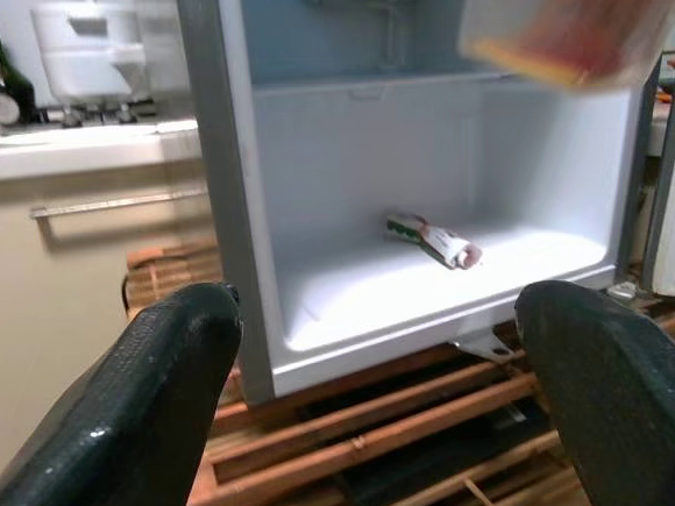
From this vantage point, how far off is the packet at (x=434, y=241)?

The range from the camera to the packet at (x=434, y=241) is 19.9 in.

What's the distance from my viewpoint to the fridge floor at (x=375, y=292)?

The camera is separated from the fridge floor at (x=375, y=292) by 17.7 in.

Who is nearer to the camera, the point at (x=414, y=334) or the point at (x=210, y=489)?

Looking at the point at (x=414, y=334) and the point at (x=210, y=489), the camera sits closer to the point at (x=210, y=489).

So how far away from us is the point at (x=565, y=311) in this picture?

Along the camera's viewing axis, the point at (x=565, y=311) is 3.3 in out.

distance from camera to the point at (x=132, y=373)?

The z-distance from the camera to the point at (x=132, y=373) is 2.5 in.

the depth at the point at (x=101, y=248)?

The point at (x=101, y=248) sits 28.1 in from the camera.

